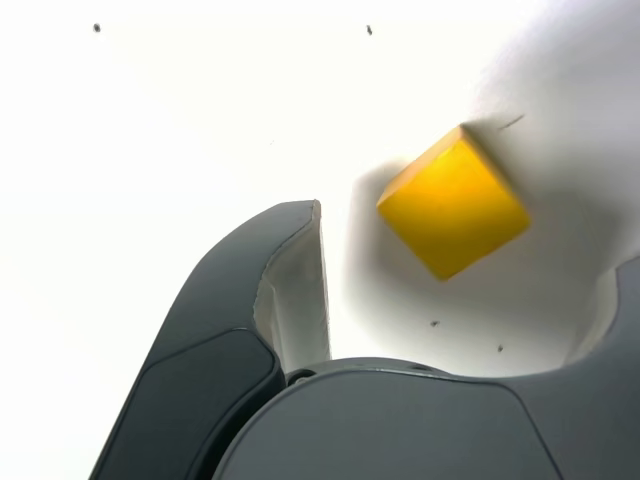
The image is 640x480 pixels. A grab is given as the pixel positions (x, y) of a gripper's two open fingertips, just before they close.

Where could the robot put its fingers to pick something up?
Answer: [[376, 128], [517, 261]]

